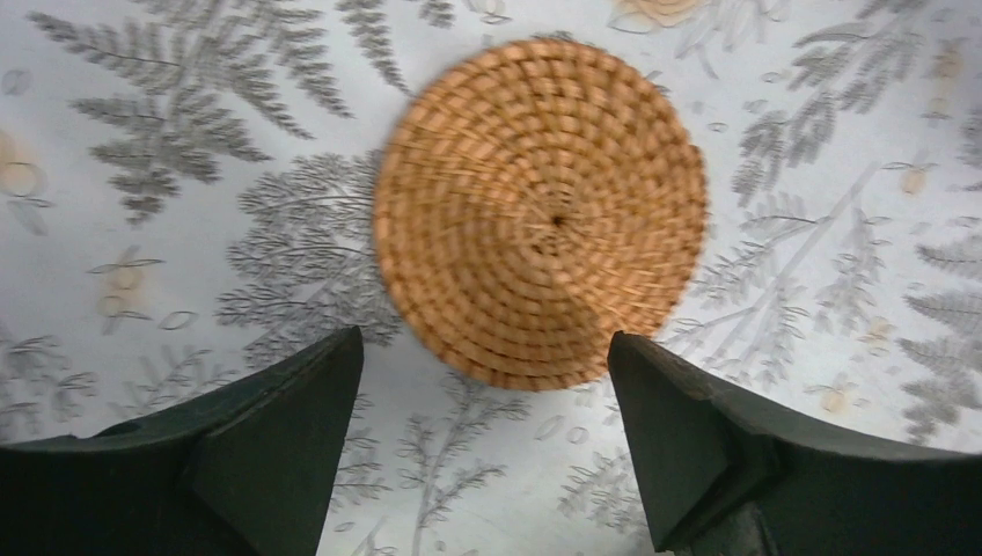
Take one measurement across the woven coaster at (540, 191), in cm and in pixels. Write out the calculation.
True size ≈ 10.6 cm
Edge pixels: (405, 319), (671, 106)
Size in the image = √((671 − 405)² + (319 − 106)²) = 341 px
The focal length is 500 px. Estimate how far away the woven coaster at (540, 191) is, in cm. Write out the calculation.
Distance = focal length × true size ÷ size in the image = 500 × 10.6 ÷ 341 = 15.5 cm
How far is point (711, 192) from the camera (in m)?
0.17
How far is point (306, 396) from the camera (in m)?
0.11
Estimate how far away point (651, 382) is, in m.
0.12
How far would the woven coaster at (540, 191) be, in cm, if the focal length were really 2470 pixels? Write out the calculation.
Distance = focal length × true size ÷ size in the image = 2470 × 10.6 ÷ 341 = 76.8 cm
